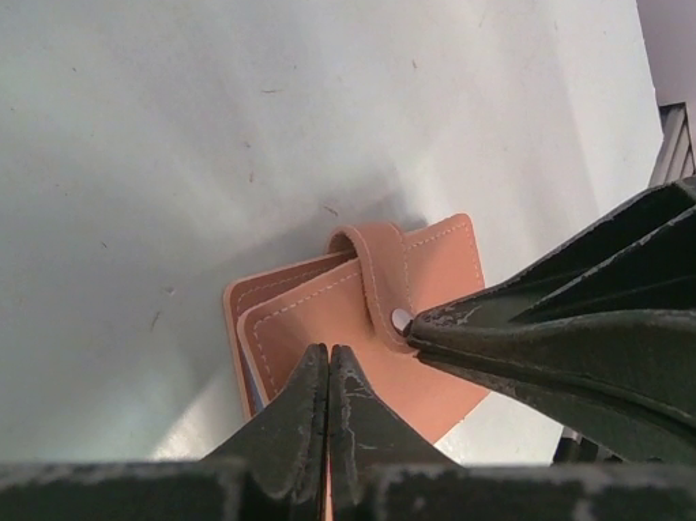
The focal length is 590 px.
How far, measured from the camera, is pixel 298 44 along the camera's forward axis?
7.05 inches

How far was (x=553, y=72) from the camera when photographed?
12.99 inches

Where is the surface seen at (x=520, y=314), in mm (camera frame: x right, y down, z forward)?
(43, 14, 146)

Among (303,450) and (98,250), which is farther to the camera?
(98,250)

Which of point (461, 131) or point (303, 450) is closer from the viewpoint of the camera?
point (303, 450)

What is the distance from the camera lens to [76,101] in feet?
0.416

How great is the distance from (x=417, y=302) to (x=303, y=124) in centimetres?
6.6

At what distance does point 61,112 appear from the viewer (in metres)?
0.124

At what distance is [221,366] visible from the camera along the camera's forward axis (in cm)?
15.3

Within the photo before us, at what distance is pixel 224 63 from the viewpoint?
157 millimetres

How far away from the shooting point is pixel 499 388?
0.475 ft

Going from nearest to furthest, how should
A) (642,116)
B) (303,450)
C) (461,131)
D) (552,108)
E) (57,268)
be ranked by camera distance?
(303,450)
(57,268)
(461,131)
(552,108)
(642,116)

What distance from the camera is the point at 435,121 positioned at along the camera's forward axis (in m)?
0.235

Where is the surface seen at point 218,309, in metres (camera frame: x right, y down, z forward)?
(-0.034, 0.013, 0.154)

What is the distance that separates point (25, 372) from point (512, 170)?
0.235 meters

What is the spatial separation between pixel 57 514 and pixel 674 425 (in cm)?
10.5

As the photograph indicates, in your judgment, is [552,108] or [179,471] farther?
[552,108]

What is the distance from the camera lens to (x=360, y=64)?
0.658ft

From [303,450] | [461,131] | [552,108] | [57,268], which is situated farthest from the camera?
[552,108]

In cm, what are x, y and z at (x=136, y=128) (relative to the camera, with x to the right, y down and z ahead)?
(-5.0, -3.1, 13.7)

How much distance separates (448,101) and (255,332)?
0.475ft

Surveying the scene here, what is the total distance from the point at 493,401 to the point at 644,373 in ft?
0.558

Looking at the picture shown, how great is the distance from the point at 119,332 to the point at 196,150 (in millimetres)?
50
